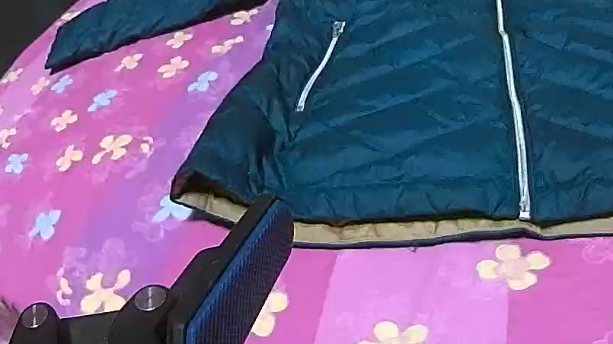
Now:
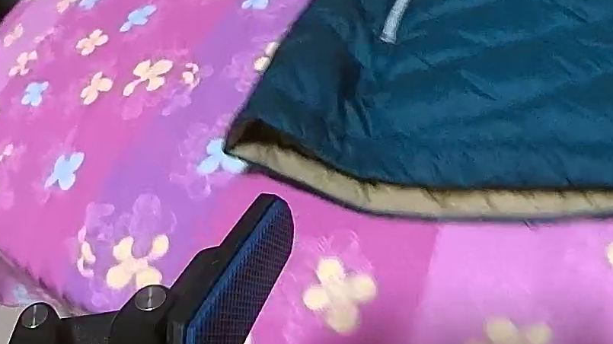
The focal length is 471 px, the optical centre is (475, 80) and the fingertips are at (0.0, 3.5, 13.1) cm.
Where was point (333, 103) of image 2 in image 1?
[253, 160]
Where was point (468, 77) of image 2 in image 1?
[361, 135]
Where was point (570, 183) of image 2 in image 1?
[440, 213]
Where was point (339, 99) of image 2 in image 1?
[258, 157]
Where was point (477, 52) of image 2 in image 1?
[371, 115]
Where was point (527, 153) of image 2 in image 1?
[405, 191]
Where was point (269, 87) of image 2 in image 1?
[203, 148]
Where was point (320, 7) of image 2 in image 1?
[246, 85]
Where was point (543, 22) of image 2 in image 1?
[426, 86]
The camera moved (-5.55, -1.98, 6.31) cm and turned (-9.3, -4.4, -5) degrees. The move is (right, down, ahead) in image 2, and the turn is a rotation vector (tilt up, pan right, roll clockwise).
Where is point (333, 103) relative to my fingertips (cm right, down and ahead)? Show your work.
Match in image 1: (253, 160)
Lens distortion: too large to triangulate
Depth by eye ≈ 25.7 cm
Right of the camera ≈ -8.0 cm
Down from the camera ≈ 1.3 cm
From the fingertips = (right, down, depth) - fingertips = (-8.0, 1.3, 25.7) - (0.0, 3.5, 13.1) = (-8.0, -2.2, 12.6) cm
Between the fingers? no
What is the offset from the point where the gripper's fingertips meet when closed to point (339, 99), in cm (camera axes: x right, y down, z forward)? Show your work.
Match in image 1: (258, 157)
Lens distortion: too large to triangulate
Depth by eye ≈ 26.1 cm
Right of the camera ≈ -7.8 cm
Down from the camera ≈ 1.1 cm
From the fingertips = (right, down, depth) - fingertips = (-7.8, 1.1, 26.1) - (0.0, 3.5, 13.1) = (-7.8, -2.4, 13.0) cm
Between the fingers? no
